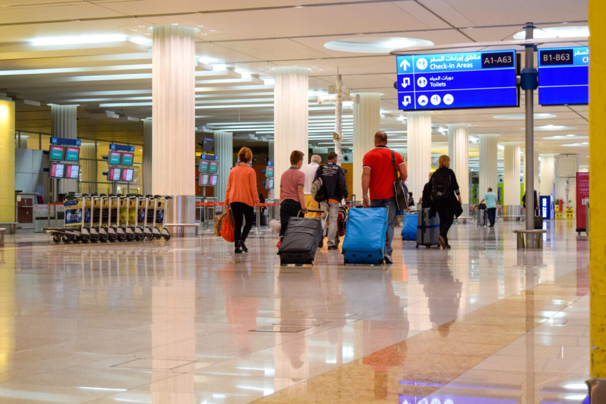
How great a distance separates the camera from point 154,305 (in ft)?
18.6

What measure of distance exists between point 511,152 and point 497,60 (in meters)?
36.4

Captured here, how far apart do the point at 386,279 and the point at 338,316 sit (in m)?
2.78

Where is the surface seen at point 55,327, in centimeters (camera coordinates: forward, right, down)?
(458, -151, 76)

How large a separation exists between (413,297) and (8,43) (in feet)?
58.1

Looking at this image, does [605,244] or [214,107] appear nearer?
[605,244]

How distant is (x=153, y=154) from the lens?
744 inches

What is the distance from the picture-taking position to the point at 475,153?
61.9 meters

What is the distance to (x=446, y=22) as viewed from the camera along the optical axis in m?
18.7

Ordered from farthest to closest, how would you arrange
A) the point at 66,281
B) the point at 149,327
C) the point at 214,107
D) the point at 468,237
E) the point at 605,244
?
1. the point at 214,107
2. the point at 468,237
3. the point at 66,281
4. the point at 149,327
5. the point at 605,244

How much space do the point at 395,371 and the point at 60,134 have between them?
3075cm

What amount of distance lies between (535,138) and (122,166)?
25.6 meters

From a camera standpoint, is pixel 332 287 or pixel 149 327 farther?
pixel 332 287

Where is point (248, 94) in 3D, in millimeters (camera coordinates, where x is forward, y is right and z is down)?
(28734, -2074, -4118)

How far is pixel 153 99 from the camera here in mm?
18609

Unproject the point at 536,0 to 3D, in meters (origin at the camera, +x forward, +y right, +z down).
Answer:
(16.66, 5.16, -4.46)

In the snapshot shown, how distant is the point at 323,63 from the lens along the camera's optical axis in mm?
23625

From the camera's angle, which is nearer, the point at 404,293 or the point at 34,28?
the point at 404,293

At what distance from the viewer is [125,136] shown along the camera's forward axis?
42.8m

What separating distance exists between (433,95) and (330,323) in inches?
474

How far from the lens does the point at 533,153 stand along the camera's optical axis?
12852mm

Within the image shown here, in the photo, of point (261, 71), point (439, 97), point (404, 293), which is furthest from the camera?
point (261, 71)

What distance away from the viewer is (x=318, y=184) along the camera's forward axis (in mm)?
11930
